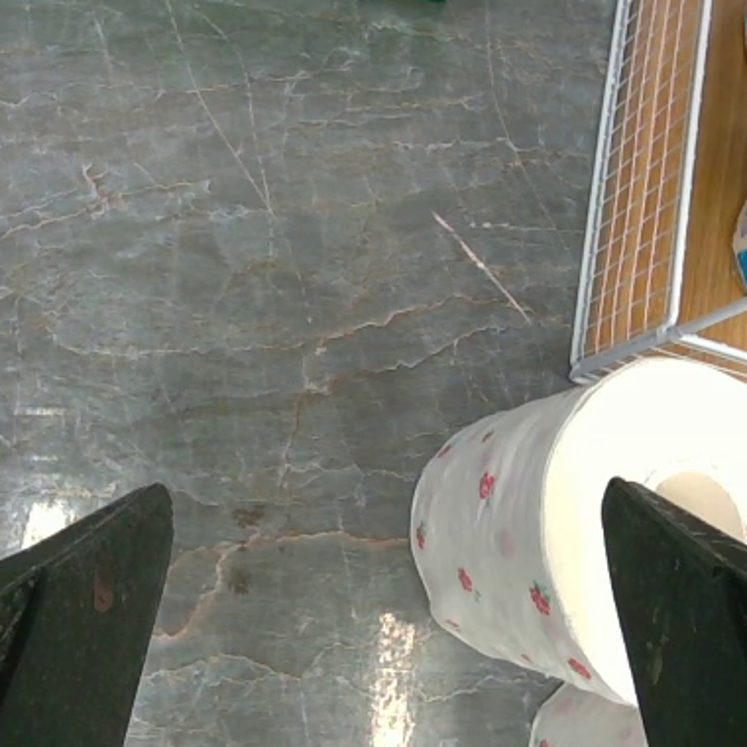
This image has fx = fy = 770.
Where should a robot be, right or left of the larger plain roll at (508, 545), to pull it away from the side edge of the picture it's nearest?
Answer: Left
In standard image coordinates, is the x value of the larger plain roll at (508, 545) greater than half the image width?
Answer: Yes
